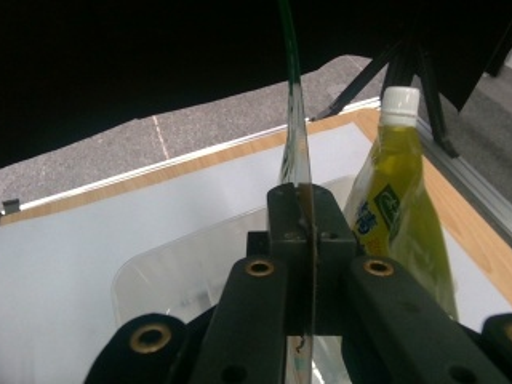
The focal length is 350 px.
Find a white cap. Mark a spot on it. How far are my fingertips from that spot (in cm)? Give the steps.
Where the fingertips would meet: pixel (294, 211), depth ≈ 11.2 cm
White cap: pixel (402, 96), depth ≈ 19.0 cm
Ahead = object depth − fingertip depth = 19.0 − 11.2 = 7.8 cm
Right of the fingertips ≈ 6.6 cm
Down from the fingertips ≈ -5.9 cm
Total distance = √(ahead² + right² + down²) = √(7.8² + 6.6² + (-5.9)²) = 11.8 cm
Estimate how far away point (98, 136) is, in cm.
144.5
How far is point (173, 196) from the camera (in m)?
0.43
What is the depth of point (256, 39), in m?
1.22
